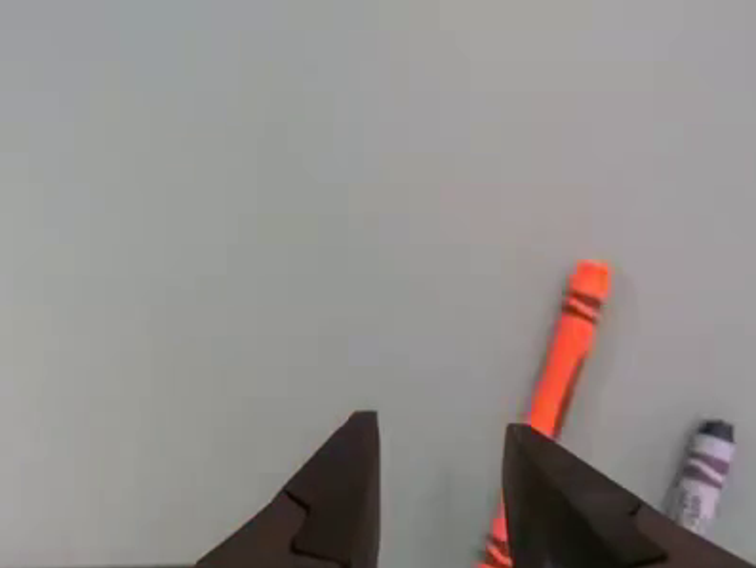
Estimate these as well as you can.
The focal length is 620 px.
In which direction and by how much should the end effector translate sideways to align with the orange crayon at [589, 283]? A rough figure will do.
Right: 4 cm
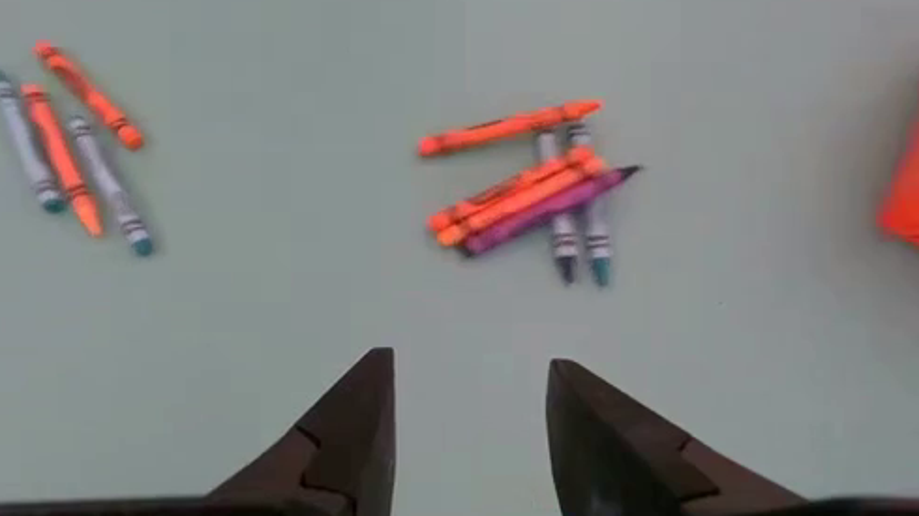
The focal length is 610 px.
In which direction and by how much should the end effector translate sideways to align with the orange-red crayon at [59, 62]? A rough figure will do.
Left: 20 cm
